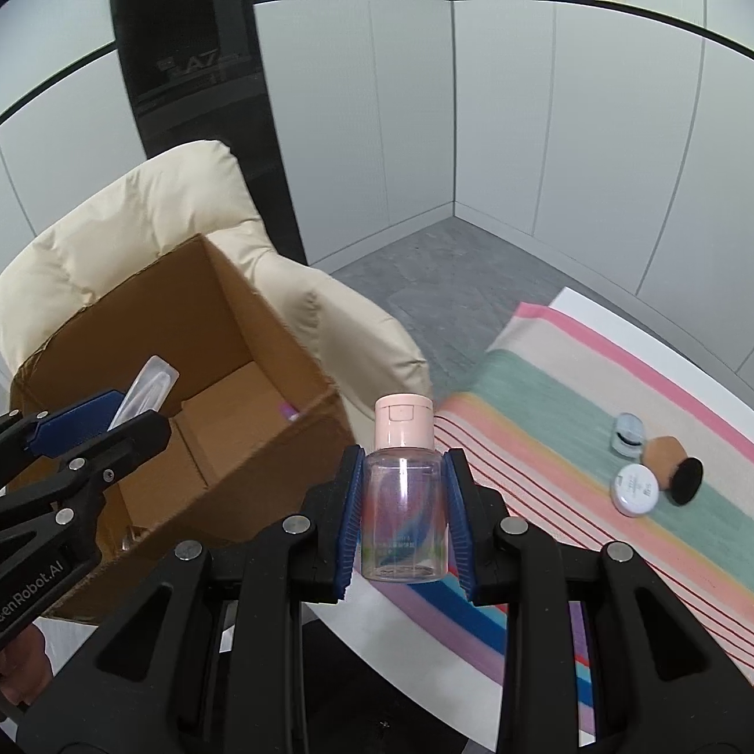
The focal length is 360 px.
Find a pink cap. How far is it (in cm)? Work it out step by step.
Position in the image: (405, 423)
Edge pixels: (375, 421), (432, 421)
Size in pixels = 432 - 375 = 57 px
Real size ≈ 1.9 cm
Distance from the camera = focal length × real size / size in pixels = 360 × 1.9 / 57 = 12.0 cm
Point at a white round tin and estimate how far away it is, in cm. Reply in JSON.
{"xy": [635, 490], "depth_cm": 28.9}
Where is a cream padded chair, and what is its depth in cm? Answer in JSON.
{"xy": [166, 215], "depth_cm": 44.2}
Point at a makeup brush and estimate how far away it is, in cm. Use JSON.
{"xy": [673, 464], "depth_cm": 29.9}
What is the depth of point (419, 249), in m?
1.398
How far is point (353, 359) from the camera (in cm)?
41.5
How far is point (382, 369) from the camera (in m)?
0.383
